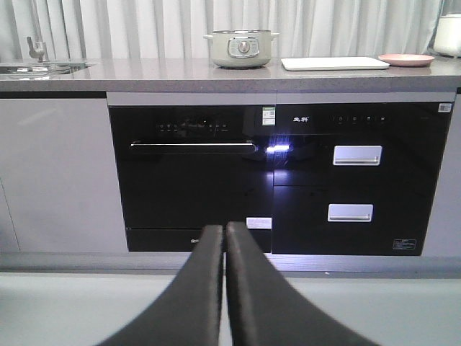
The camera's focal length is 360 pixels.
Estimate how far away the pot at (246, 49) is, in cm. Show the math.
True span ≈ 23.4 cm
Edge pixels: (211, 49), (271, 49)
Apparent span = 271 - 211 = 60 px
Depth = focal length × true span / apparent span = 360 × 23.4 / 60 = 140.4 cm
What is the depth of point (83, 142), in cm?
129.3
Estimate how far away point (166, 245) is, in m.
1.46
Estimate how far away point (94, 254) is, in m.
1.50
